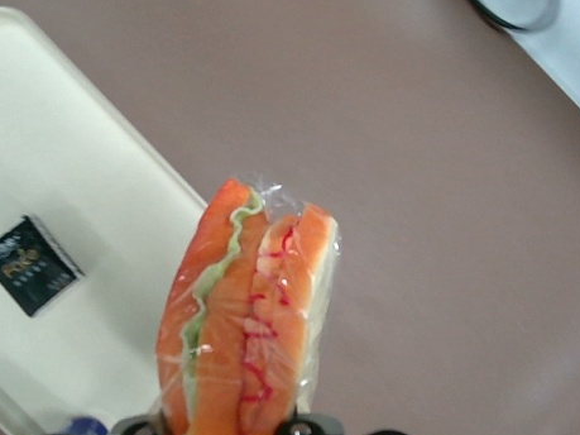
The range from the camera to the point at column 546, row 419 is 49 centimeters.
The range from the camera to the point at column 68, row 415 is 42 centimeters.
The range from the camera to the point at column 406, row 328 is 47 centimeters.
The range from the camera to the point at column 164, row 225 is 44 centimeters.
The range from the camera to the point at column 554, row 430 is 49 centimeters.
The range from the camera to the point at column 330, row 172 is 46 centimeters.
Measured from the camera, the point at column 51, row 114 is 43 centimeters away.
